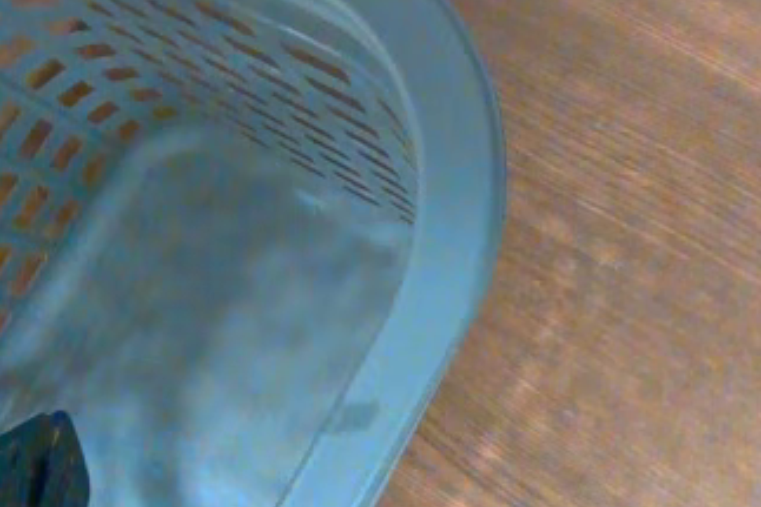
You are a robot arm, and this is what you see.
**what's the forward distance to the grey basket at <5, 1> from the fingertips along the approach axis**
about 0.28 metres

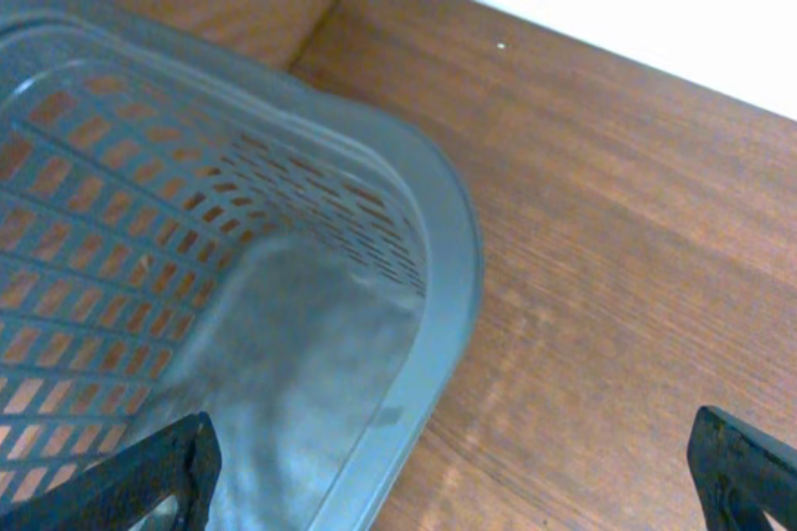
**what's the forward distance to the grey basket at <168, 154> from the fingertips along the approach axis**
about 0.27 metres

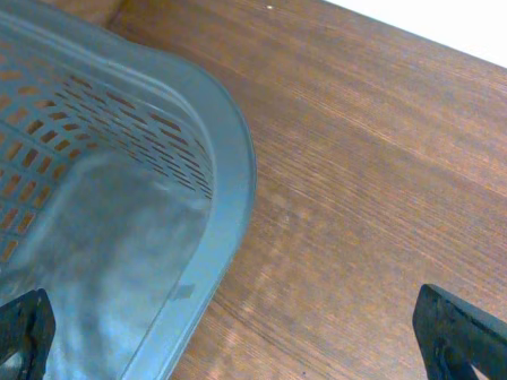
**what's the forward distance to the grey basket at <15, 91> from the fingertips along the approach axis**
about 0.27 metres

